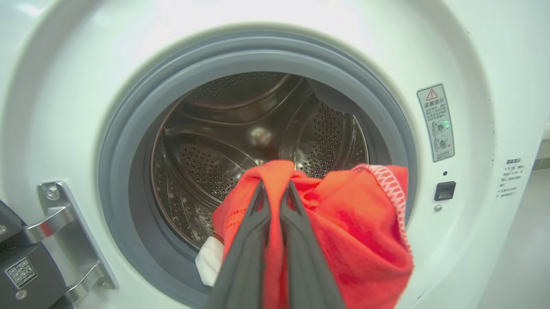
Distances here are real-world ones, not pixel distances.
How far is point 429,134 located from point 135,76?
28.4cm

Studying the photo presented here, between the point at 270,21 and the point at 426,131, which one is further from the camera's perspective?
the point at 426,131

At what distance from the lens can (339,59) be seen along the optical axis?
17.8 cm

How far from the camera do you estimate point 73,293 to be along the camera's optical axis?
207 millimetres

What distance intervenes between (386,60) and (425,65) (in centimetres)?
3.9

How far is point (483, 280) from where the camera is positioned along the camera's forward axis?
0.286 m

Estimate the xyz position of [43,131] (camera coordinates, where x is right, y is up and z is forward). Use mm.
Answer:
(-213, 31, 181)

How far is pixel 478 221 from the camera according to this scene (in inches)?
9.48

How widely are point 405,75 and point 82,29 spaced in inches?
10.85

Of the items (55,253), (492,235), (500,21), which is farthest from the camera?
(492,235)

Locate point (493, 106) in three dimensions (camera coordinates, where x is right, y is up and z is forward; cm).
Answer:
(20.7, 5.6, 18.8)

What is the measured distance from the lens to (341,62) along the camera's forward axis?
179mm

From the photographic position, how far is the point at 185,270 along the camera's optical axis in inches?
11.20

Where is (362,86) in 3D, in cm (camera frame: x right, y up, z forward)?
(7.9, 7.2, 18.8)

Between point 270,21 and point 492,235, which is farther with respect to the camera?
point 492,235

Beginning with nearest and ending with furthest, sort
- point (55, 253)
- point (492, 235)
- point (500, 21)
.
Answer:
point (500, 21) < point (55, 253) < point (492, 235)

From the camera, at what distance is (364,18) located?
168 millimetres

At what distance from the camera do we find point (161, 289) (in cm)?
26.4

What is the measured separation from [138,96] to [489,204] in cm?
38.6

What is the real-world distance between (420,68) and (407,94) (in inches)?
0.95

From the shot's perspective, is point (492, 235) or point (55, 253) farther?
point (492, 235)

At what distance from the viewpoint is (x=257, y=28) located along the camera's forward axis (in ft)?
0.551

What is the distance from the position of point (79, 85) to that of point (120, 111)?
38mm
